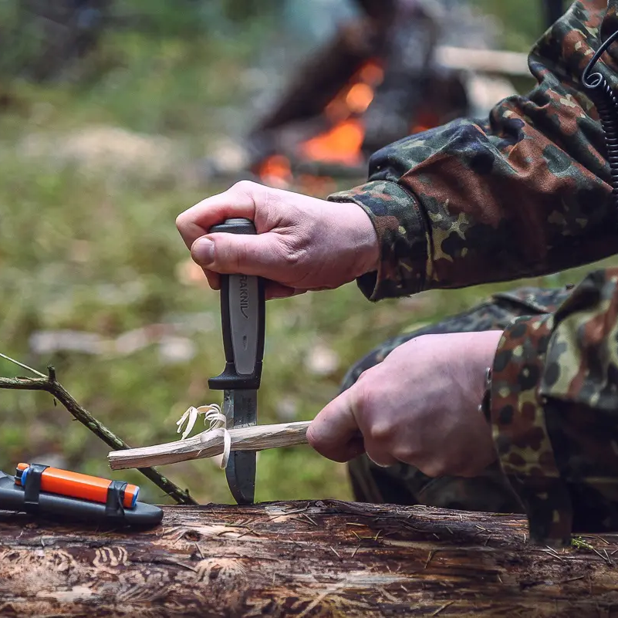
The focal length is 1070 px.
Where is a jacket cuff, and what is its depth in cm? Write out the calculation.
Position in the image: (528, 429)
Edge pixels: (513, 322), (546, 542)
Size in the image = √((546 − 513)² + (542 − 322)²) = 222 px
True size ≈ 16.0 cm
Depth = focal length × true size ÷ size in the image = 1070 × 16.0 ÷ 222 = 77.1 cm
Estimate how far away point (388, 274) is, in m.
1.029
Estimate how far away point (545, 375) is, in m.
0.757
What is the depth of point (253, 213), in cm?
98.5
